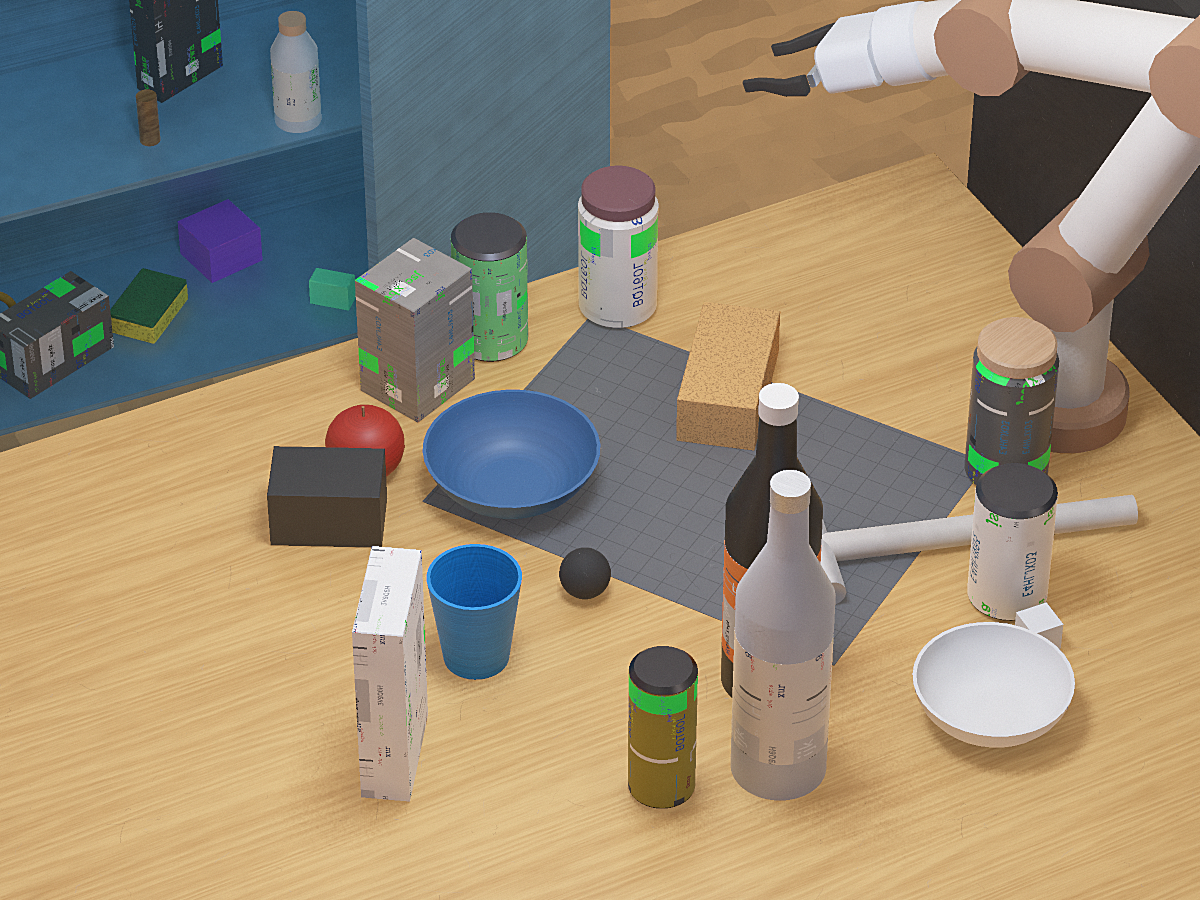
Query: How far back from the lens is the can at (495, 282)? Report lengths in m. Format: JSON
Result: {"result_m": 3.50}
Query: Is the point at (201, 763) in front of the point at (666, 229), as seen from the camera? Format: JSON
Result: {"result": true}
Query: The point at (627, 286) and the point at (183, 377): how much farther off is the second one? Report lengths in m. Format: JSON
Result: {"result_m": 1.07}
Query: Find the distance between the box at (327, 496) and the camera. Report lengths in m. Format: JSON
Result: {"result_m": 3.35}
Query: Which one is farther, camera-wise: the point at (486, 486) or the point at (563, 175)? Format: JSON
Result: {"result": "point at (563, 175)"}
